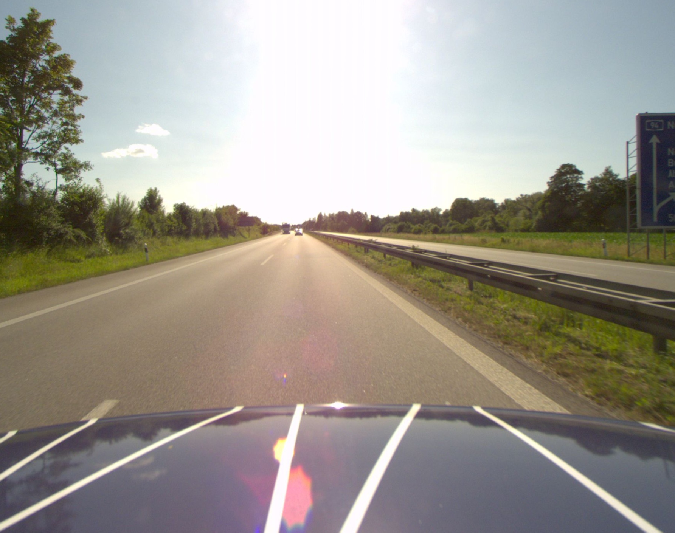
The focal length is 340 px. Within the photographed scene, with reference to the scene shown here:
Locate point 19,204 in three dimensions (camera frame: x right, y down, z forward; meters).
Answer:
(-14.39, -2.74, 13.70)

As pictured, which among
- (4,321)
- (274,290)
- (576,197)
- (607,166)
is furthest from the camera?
(576,197)

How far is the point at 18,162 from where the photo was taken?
1227 cm

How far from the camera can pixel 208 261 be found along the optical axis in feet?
60.5

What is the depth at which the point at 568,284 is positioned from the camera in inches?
415

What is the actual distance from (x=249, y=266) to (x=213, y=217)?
33.7 meters

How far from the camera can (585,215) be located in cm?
7917

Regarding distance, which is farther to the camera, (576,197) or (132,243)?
(576,197)

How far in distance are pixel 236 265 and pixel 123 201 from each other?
12.6 m

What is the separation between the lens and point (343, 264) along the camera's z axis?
15240 millimetres

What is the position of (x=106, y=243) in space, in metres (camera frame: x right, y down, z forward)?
(-14.04, -1.36, 19.23)

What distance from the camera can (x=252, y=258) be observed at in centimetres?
1931

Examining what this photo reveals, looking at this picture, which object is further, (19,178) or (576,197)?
(576,197)

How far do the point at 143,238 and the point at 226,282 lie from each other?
1839 cm

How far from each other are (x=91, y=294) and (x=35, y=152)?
462 inches

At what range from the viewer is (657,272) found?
1436 cm

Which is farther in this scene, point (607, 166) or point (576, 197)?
point (576, 197)

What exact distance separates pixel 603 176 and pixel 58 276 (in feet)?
298

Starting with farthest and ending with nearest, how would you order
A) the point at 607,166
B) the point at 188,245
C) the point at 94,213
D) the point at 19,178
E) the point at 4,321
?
1. the point at 607,166
2. the point at 188,245
3. the point at 94,213
4. the point at 19,178
5. the point at 4,321

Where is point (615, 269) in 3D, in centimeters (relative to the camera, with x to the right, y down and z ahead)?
(1069, 1, 1495)

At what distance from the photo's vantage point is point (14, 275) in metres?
11.6

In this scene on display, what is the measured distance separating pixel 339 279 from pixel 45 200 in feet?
47.9

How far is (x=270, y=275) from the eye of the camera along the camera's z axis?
39.7 ft
